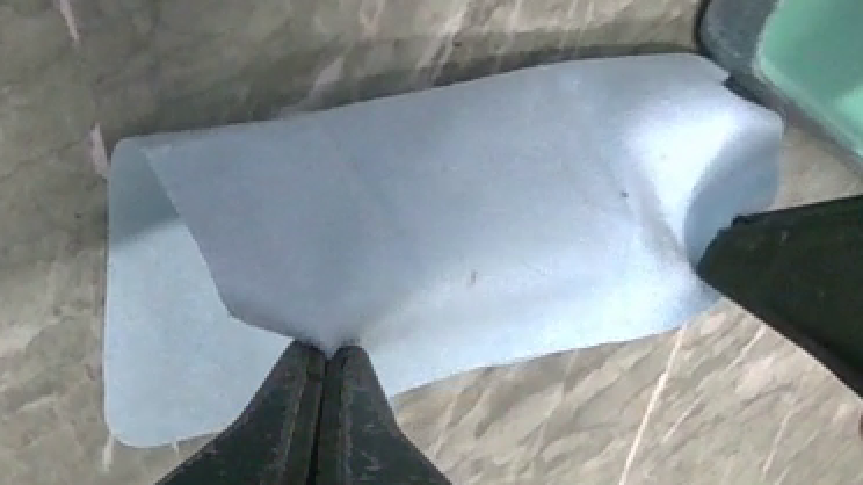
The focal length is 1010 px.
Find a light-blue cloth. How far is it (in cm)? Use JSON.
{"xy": [460, 226], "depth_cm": 16.5}
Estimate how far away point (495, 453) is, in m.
0.252
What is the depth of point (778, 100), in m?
0.229
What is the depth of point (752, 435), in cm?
32.2
